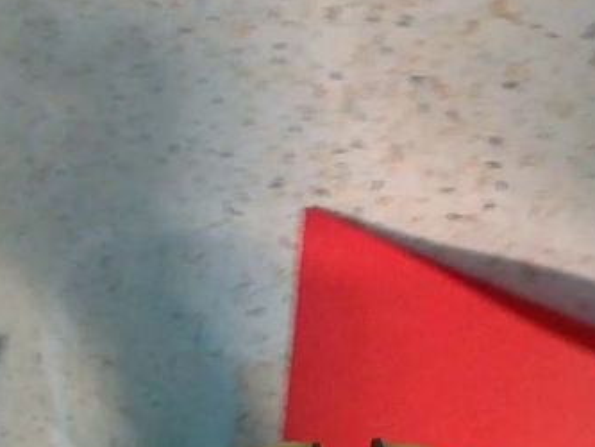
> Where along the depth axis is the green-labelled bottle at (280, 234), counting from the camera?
no green-labelled bottle in view
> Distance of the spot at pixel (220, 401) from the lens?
20.9 cm
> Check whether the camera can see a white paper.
no
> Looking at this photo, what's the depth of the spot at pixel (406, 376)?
15.2 cm
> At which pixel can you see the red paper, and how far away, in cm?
(477, 353), 13.7 cm
